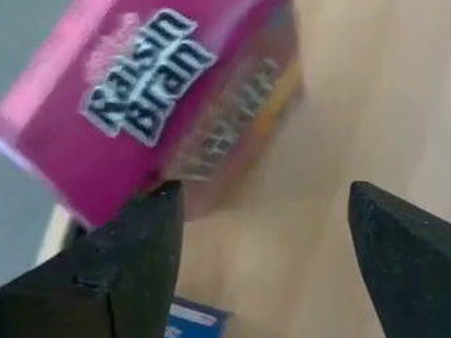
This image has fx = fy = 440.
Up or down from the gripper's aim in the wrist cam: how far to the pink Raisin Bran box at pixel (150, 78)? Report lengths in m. 0.032 m up.
